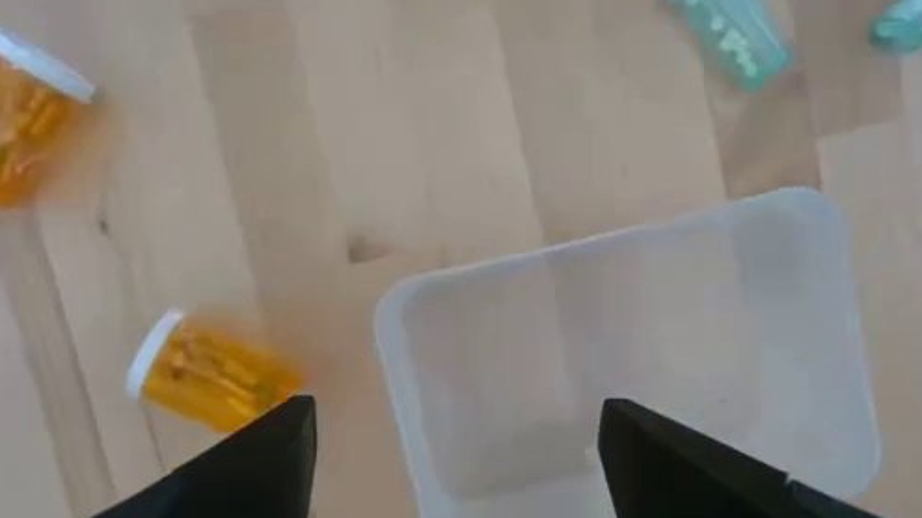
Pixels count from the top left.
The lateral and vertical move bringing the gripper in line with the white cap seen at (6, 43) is 170 mm left and 76 mm up.
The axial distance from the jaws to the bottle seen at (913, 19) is 207 mm.
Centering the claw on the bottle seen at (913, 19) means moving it 222 mm right and 89 mm up.
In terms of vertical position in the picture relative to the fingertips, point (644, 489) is further down.
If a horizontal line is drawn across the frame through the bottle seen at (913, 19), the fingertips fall below it.
